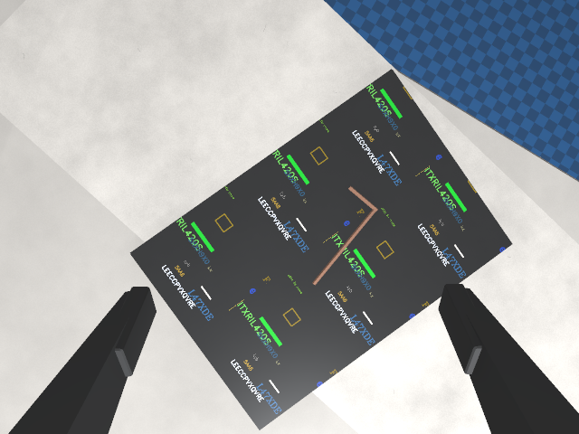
<question>What lateral correction lines the TCP up with the hex key at 352,236? (in inches) Format: JSON Positive means right.</question>
<answer>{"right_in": 1.7}</answer>
<question>Left or right of the gripper: the point at 158,258? Format: JSON</question>
<answer>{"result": "left"}</answer>
<question>For alignment with the point at 226,278, would you move the gripper left or right? Format: JSON</question>
<answer>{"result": "left"}</answer>
<question>If the gripper were to line up with the point at 371,263, would it shift left or right? Format: JSON</question>
<answer>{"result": "right"}</answer>
<question>Can you tell me the distance from the gripper's fingers to the book at 298,227? (in inches) Format: JSON</question>
<answer>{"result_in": 5.9}</answer>
<question>The hex key at 352,236 — how far ahead of the fingertips along the approach axis? (in inches) Format: JSON</question>
<answer>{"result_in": 5.2}</answer>
